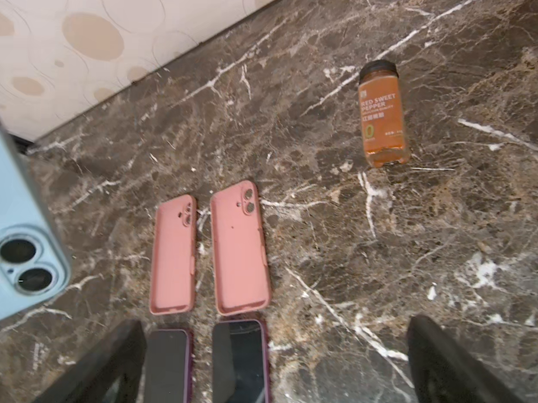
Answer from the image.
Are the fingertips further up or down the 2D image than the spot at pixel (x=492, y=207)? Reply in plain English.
The fingertips are further down in the 2D image.

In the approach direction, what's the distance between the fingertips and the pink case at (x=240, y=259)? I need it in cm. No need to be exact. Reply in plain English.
Along the tool axis, the pink case at (x=240, y=259) sits beyond the tool tip by 22 centimeters.

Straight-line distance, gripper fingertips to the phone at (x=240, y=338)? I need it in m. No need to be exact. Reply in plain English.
Measured at the fingertips, my distance to the phone at (x=240, y=338) is 0.27 meters.

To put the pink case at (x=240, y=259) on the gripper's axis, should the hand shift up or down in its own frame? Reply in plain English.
For pointing at the pink case at (x=240, y=259), the required vertical shift in the gripper's own frame is down.

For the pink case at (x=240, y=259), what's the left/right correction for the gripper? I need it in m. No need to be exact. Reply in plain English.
The left/right gap between the gripper fingers and the pink case at (x=240, y=259) measures 0.04 meters left.

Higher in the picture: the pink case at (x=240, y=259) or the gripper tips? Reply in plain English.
The pink case at (x=240, y=259) is higher in the picture.

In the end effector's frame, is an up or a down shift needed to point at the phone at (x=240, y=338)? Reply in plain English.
In the gripper's own frame, the vertical direction toward the phone at (x=240, y=338) is down.

